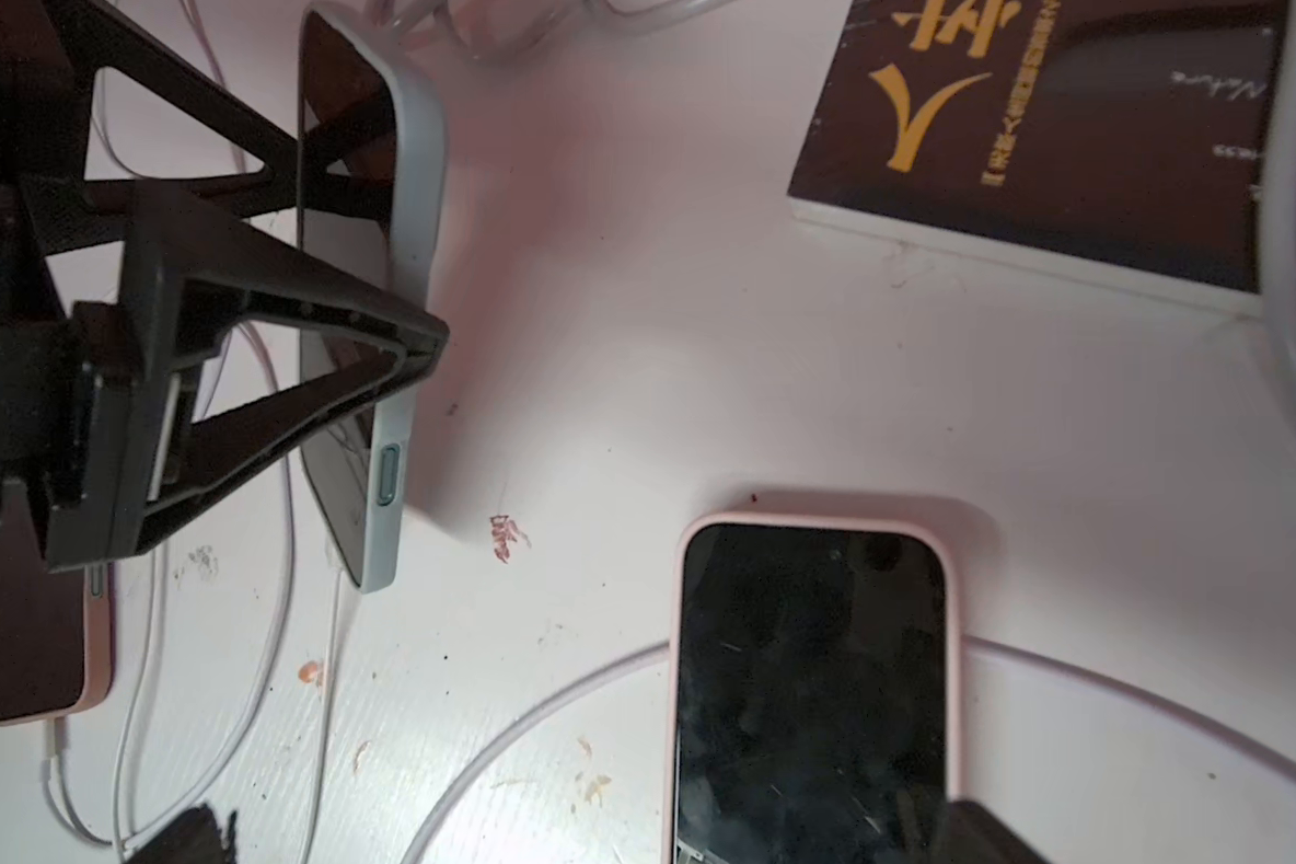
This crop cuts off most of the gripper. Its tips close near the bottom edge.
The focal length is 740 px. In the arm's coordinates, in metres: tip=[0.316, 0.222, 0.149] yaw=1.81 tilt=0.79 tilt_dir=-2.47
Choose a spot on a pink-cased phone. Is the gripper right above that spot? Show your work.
Pink-cased phone: at (808, 751)
Going straight down, the gripper lands at: (744, 729)
Error right in the image ≈ 0.017 m
Error up in the image ≈ -0.004 m
Image right, in the arm's axes = (cos(yaw), sin(yaw)) = (cos(1.81), sin(1.81)) = (-0.237, 0.972)
Image up, in the arm's axes = (-sin(yaw), cos(yaw)) = (-0.972, -0.237)
Move = error right * image right + error up * image up = 0.017 * (-0.237, 0.972) + (-0.004) * (-0.972, -0.237) = (0.000, 0.017) m
Target = tip + move = (0.316, 0.222) + (0.000, 0.017) = (0.316, 0.239) m
Distance to move = sqrt(0.000^2 + 0.017^2) = 0.017 m
Lined up (within 0.02 m)? 0.017 < 0.02, so yes
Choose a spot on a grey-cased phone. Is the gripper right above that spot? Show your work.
Grey-cased phone: at (414, 160)
Going straight down, the gripper lands at: (744, 729)
Error right in the image ≈ -0.046 m
Error up in the image ≈ 0.116 m
Image right, in the arm's axes = (cos(yaw), sin(yaw)) = (cos(1.81), sin(1.81)) = (-0.237, 0.972)
Image up, in the arm's axes = (-sin(yaw), cos(yaw)) = (-0.972, -0.237)
Move = error right * image right + error up * image up = -0.046 * (-0.237, 0.972) + 0.116 * (-0.972, -0.237) = (-0.102, -0.072) m
Target = tip + move = (0.316, 0.222) + (-0.102, -0.072) = (0.214, 0.150) m
Distance to move = sqrt((-0.102)^2 + (-0.072)^2) = 0.125 m
Lined up (within 0.02 m)? 0.125 >= 0.02, so no
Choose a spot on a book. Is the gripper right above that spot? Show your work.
Book: at (1065, 160)
Going straight down, the gripper lands at: (744, 729)
Error right in the image ≈ 0.094 m
Error up in the image ≈ 0.140 m
Image right, in the arm's axes = (cos(yaw), sin(yaw)) = (cos(1.81), sin(1.81)) = (-0.237, 0.972)
Image up, in the arm's axes = (-sin(yaw), cos(yaw)) = (-0.972, -0.237)
Move = error right * image right + error up * image up = 0.094 * (-0.237, 0.972) + 0.140 * (-0.972, -0.237) = (-0.158, 0.058) m
Target = tip + move = (0.316, 0.222) + (-0.158, 0.058) = (0.158, 0.280) m
Distance to move = sqrt((-0.158)^2 + 0.058^2) = 0.168 m
Lined up (within 0.02 m)? 0.168 >= 0.02, so no
